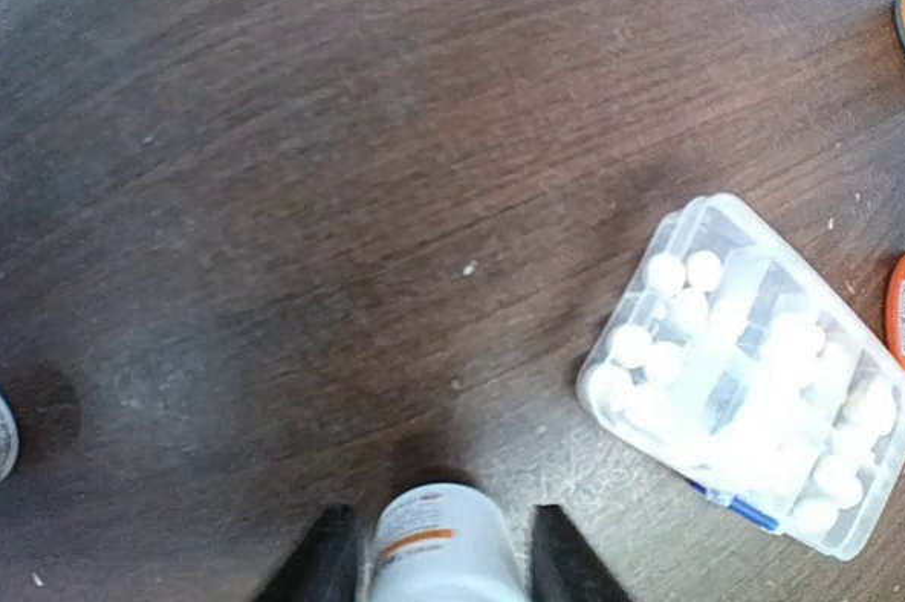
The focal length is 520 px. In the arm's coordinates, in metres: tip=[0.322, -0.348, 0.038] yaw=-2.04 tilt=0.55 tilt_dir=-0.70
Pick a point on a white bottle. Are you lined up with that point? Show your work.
White bottle: at (445, 556)
Going straight down, the gripper lands at: (445, 529)
Error right in the picture ~ -0.001 m
Error up in the picture ~ -0.002 m
Picture right, in the arm's axes = (cos(yaw), sin(yaw)) = (cos(-2.04), sin(-2.04)) = (-0.452, -0.892)
Picture up, in the arm's axes = (-sin(yaw), cos(yaw)) = (0.892, -0.452)
Move = error right * picture right + error up * picture up = -0.001 * (-0.452, -0.892) + (-0.002) * (0.892, -0.452) = (-0.001, 0.002) m
New position = tip + move = (0.322, -0.348) + (-0.001, 0.002) = (0.321, -0.346) m
Length of the move = sqrt((-0.001)**2 + 0.002**2) = 0.002 m
Lined up (within 0.02 m)? 0.002 < 0.02, so yes
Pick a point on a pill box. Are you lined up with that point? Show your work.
Pill box: at (781, 407)
Going straight down, the gripper lands at: (445, 529)
Error right in the picture ~ 0.107 m
Error up in the picture ~ 0.014 m
Picture right, in the arm's axes = (cos(yaw), sin(yaw)) = (cos(-2.04), sin(-2.04)) = (-0.452, -0.892)
Picture up, in the arm's axes = (-sin(yaw), cos(yaw)) = (0.892, -0.452)
Move = error right * picture right + error up * picture up = 0.107 * (-0.452, -0.892) + 0.014 * (0.892, -0.452) = (-0.036, -0.102) m
New position = tip + move = (0.322, -0.348) + (-0.036, -0.102) = (0.286, -0.450) m
Length of the move = sqrt((-0.036)**2 + (-0.102)**2) = 0.108 m
Lined up (within 0.02 m)? 0.108 >= 0.02, so no
